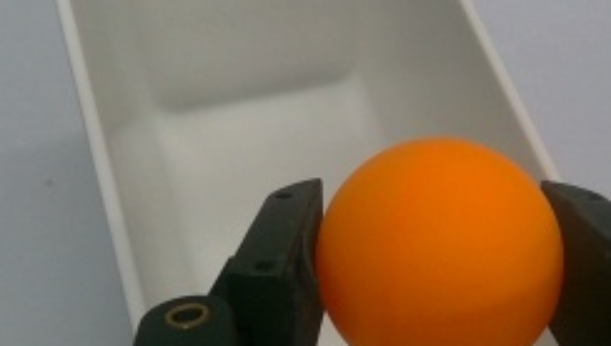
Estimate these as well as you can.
How far away does point (369, 38) sit from the point where this was shot? In m, please. Return JSON.
Answer: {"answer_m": 0.22}
Point (86, 174) to point (587, 1), how far? In m, please. Return JSON.
Answer: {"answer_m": 0.25}
How far from the camera would you say point (371, 68) is? In m, please. Return JSON.
Answer: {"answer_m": 0.24}
For this image, determine the depth of point (16, 136). In m, please. Return JSON.
Answer: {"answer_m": 0.24}
